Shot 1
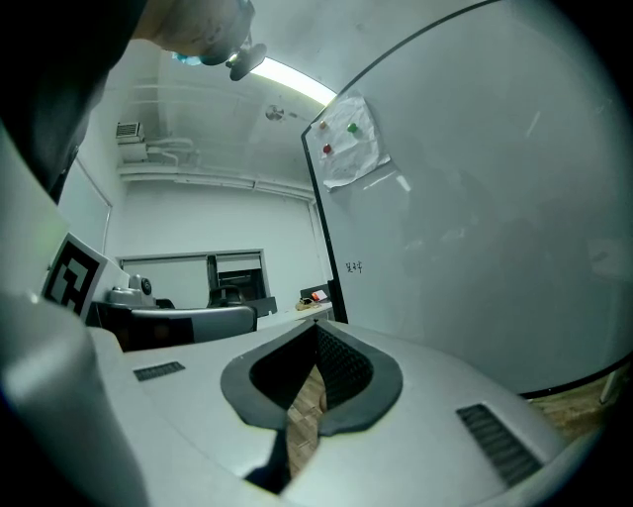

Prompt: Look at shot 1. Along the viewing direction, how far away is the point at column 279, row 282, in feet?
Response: About 7.8 ft

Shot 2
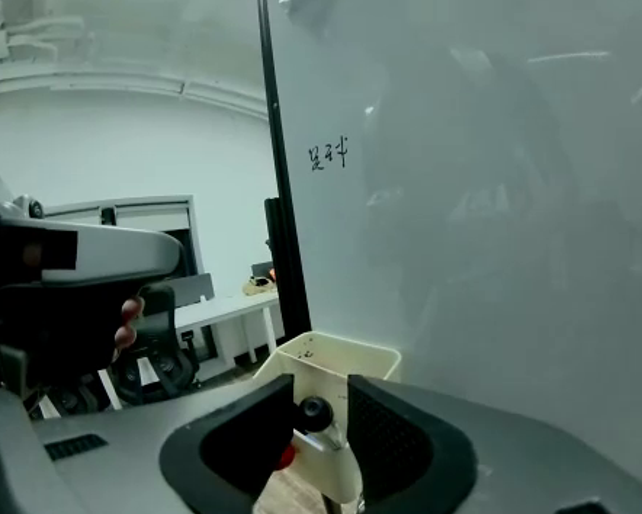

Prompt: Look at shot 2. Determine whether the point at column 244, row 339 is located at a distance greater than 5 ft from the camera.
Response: Yes

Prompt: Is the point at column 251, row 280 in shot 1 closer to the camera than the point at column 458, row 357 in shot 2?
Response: No

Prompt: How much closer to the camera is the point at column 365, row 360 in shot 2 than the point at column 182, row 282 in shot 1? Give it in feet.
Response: 4.8 ft

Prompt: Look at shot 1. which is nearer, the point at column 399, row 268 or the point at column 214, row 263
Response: The point at column 399, row 268

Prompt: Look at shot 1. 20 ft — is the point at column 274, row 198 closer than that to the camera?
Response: Yes

